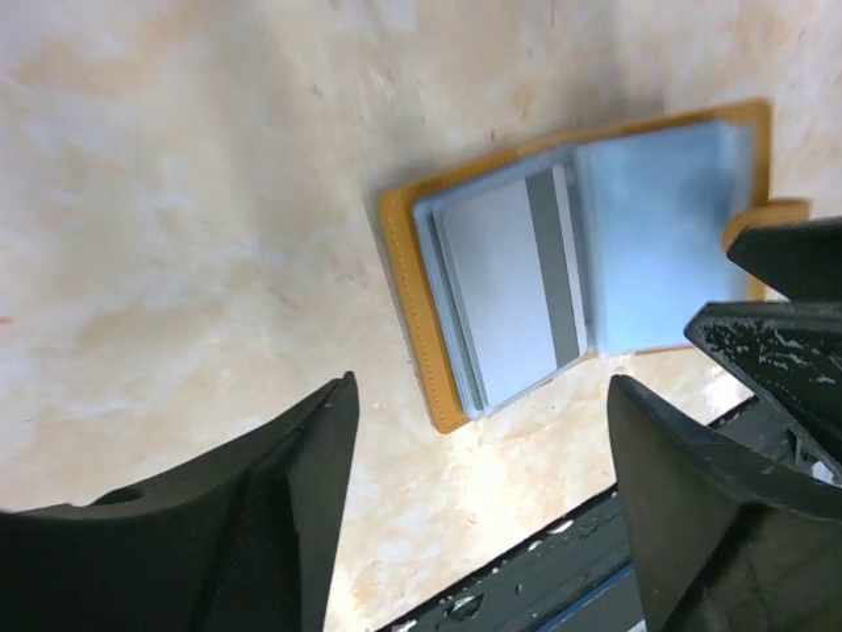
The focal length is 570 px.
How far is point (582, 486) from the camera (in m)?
0.301
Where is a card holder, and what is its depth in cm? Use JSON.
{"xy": [559, 242], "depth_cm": 22.5}
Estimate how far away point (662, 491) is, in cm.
10.2
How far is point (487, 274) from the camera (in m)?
0.212
